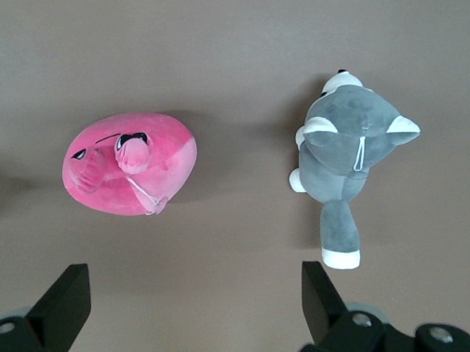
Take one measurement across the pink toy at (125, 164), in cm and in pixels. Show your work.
Real size ≈ 17.1 cm
Edges: (63, 164), (193, 164)
Apparent size = 193 - 63 = 130 px
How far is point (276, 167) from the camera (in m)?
0.596
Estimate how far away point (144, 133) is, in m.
0.435
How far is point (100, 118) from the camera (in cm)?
58.2
